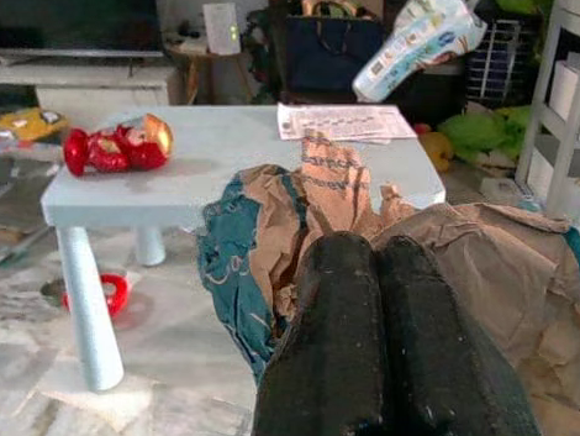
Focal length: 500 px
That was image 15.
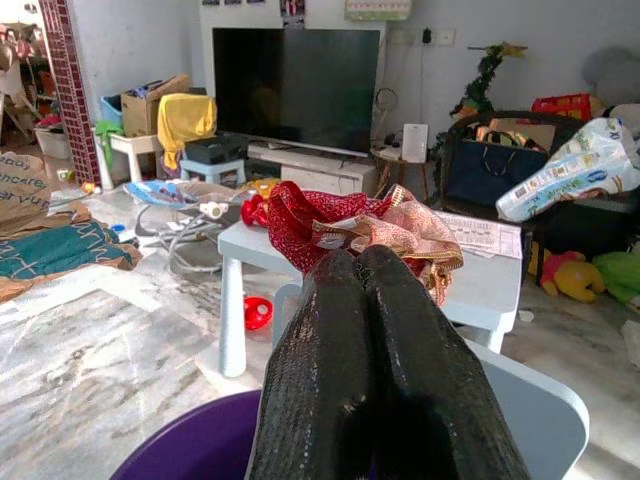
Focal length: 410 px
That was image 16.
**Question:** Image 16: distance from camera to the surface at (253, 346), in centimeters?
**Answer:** 133.3 cm

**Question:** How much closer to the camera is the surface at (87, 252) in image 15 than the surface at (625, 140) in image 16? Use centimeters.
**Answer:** 25.1 cm

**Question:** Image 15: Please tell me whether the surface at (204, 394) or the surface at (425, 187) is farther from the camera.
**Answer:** The surface at (204, 394)

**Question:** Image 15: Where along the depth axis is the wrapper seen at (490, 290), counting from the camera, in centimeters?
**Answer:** 10.6 cm

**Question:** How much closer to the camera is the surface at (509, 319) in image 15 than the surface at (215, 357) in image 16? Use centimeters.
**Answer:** 118.6 cm

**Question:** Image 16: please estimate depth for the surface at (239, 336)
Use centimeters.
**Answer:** 117.1 cm

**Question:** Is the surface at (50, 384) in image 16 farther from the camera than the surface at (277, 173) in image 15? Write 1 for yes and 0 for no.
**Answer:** 1

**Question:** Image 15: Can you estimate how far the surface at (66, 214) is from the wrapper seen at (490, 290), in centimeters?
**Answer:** 89.9 cm

